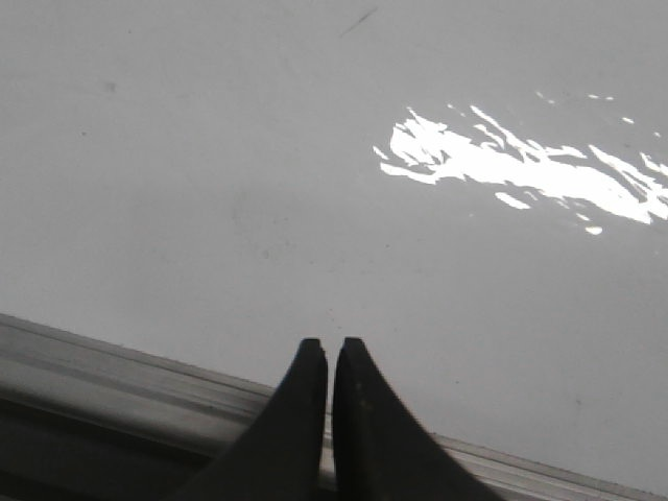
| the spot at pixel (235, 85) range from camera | 17.8 centimetres |
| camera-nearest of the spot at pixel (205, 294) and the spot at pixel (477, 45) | the spot at pixel (205, 294) |
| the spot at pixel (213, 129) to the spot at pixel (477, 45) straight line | 9.8 centimetres |
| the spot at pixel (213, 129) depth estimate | 17.3 centimetres |
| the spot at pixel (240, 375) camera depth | 15.5 centimetres |
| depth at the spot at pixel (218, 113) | 17.5 centimetres |
